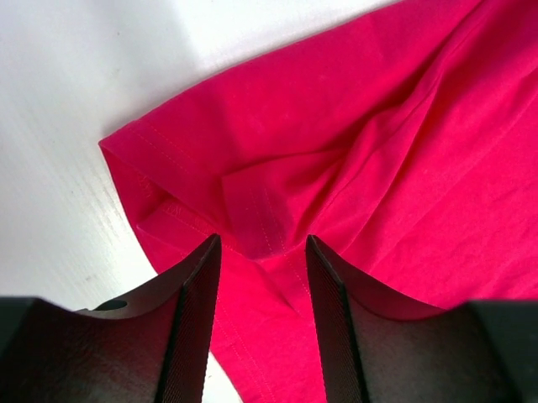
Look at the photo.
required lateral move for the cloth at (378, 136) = right
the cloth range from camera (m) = 0.174
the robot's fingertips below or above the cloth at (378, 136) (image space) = below
